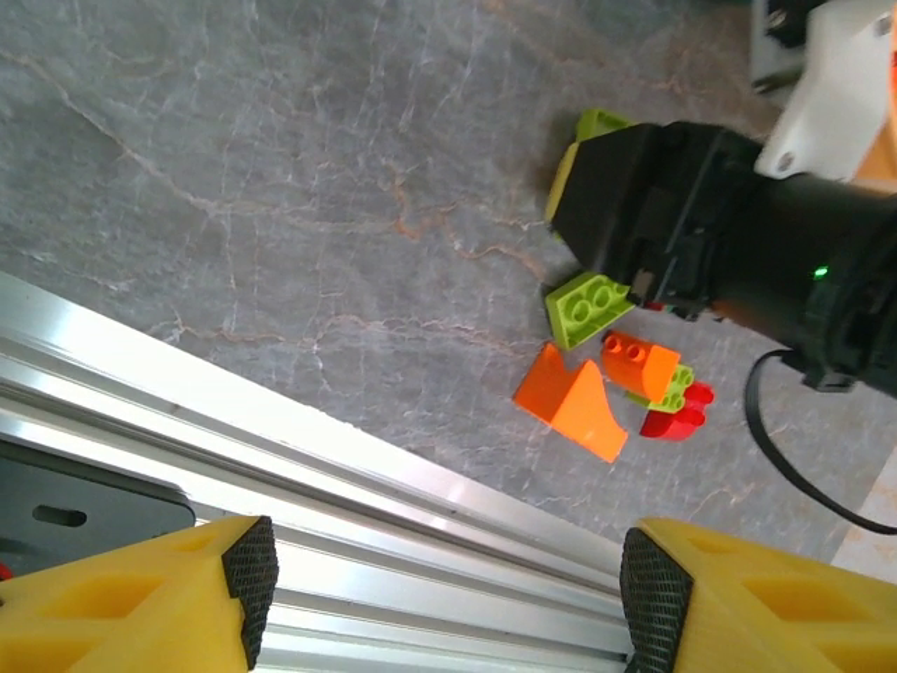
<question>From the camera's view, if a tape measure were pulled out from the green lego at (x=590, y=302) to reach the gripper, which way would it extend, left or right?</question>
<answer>left</answer>
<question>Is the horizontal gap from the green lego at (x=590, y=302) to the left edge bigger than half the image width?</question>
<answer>yes</answer>
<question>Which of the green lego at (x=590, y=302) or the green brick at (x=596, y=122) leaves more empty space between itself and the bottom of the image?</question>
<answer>the green brick</answer>
